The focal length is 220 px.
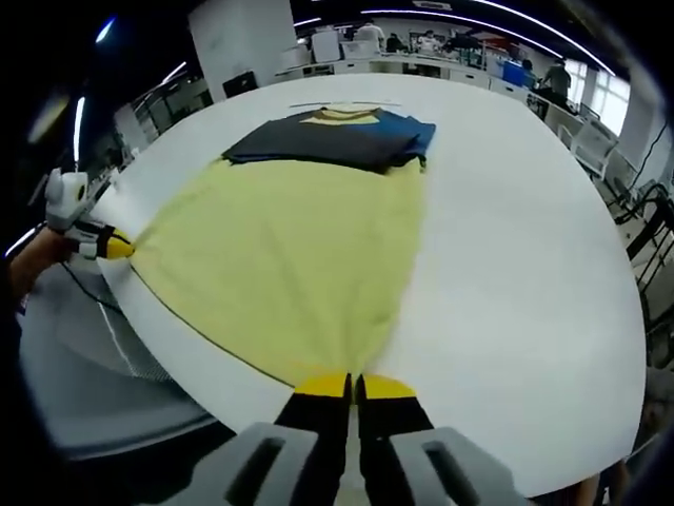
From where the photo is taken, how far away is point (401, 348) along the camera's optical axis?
0.410 feet

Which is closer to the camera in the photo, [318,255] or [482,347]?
[482,347]

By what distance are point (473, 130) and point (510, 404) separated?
0.402 m

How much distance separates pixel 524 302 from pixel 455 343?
0.069 m

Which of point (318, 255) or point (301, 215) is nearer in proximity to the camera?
point (318, 255)

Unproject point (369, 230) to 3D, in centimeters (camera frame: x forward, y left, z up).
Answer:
(17.4, -1.6, 3.1)

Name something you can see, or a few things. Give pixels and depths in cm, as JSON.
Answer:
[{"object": "desk", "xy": [516, 264], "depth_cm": 14.5}]

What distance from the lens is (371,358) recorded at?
121mm

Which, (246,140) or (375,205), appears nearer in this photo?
(375,205)

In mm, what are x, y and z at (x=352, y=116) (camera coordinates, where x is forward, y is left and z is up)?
(327, -6, 272)

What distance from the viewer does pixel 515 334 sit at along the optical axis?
0.116 metres

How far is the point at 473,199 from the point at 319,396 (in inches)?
8.35

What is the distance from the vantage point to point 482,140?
0.265 meters

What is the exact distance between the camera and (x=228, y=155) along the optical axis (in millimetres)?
302

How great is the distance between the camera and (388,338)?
5.03 inches

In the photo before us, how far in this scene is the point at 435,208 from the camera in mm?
185

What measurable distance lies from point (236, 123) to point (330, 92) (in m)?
0.285

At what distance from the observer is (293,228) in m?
0.185
